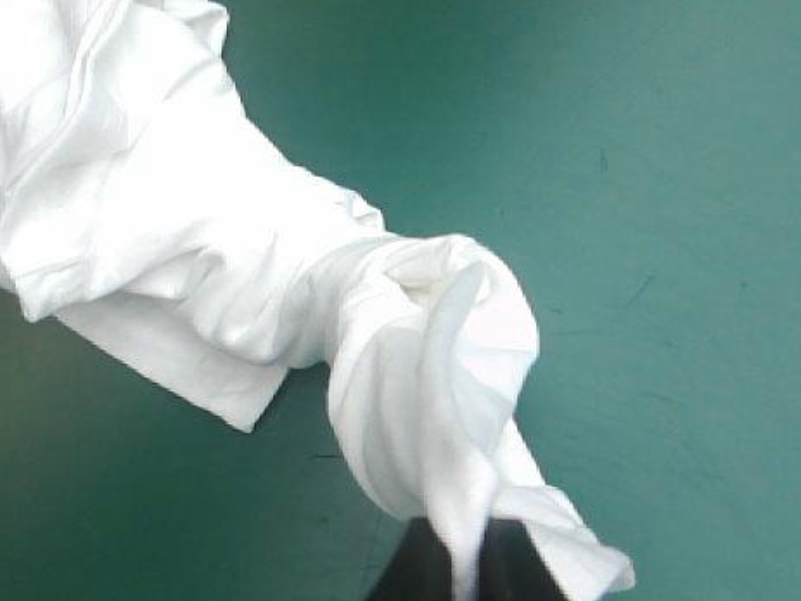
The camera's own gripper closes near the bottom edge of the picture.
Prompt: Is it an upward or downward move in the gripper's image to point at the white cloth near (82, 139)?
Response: up

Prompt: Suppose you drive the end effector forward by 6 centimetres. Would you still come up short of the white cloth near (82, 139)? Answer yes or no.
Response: yes

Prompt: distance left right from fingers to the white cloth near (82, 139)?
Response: 10.7 centimetres left

